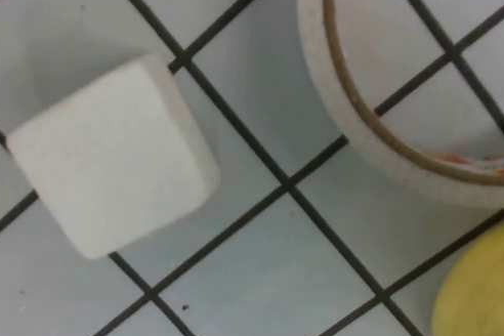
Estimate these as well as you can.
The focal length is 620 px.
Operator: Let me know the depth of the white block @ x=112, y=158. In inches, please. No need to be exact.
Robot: I'd say 5 inches.
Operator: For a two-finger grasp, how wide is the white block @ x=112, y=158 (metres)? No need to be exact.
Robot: roughly 0.04 metres
